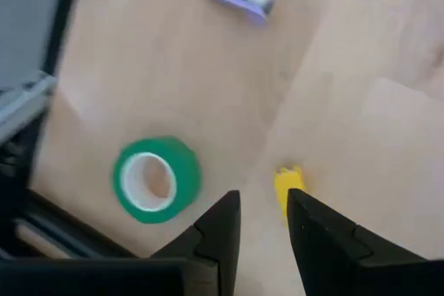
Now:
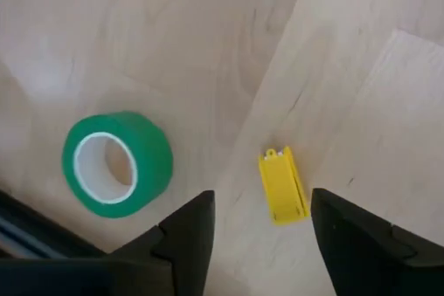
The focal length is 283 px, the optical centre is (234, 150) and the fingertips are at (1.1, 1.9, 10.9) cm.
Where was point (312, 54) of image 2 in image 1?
[317, 95]
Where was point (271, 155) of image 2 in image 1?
[284, 172]
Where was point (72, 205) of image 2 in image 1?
[115, 214]
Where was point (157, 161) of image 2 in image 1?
[190, 178]
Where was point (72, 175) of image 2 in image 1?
[119, 187]
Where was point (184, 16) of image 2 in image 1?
[217, 63]
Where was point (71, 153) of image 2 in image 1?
[120, 169]
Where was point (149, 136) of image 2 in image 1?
[185, 158]
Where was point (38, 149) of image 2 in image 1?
[86, 167]
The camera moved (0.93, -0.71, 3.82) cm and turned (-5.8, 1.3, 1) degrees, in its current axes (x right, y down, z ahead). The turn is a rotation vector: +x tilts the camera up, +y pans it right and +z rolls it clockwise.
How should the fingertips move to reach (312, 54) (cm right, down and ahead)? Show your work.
Match in image 1: (317, 95)
Lens distortion: small, but the parallax is too slight for a reliable depth
Depth by eye ~ 14.4 cm
Right of the camera = (x - centre x) * depth / focal length = (312 - 234) * 14.4 / 283 = 4.0 cm
Down from the camera = (y - centre y) * depth / focal length = (54 - 150) * 14.4 / 283 = -4.9 cm
From the fingertips = (right, down, depth) - fingertips = (4.0, -4.9, 14.4) - (1.1, 1.9, 10.9) = (2.9, -6.8, 3.5) cm
Is that point where the fingertips would close? no
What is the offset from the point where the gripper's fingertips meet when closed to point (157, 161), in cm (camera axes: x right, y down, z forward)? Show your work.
Match in image 1: (190, 178)
Lens distortion: small
With the camera's turn undone = (190, 178) rotated by (5.8, -1.3, -1) degrees = (184, 150)
Disparity in x = 184 - 157 = 27 px
Pixels from centre = 184 - 234 = -50 px
Depth = (focal length * move right - pixels from centre * move ahead) / disparity = (283 * 0.93 - (-50) * 3.82) / 27 = (263.19 - (-191)) / 27 = 454.19 / 27 = 16.8 cm
Right of the camera = (x - centre x) * depth / focal length = (157 - 234) * 16.8 / 283 = -4.6 cm
Down from the camera = (y - centre y) * depth / focal length = (161 - 150) * 16.8 / 283 = 0.7 cm
From the fingertips = (right, down, depth) - fingertips = (-4.6, 0.7, 16.8) - (1.1, 1.9, 10.9) = (-5.7, -1.2, 5.9) cm
Is that point where the fingertips would close? no
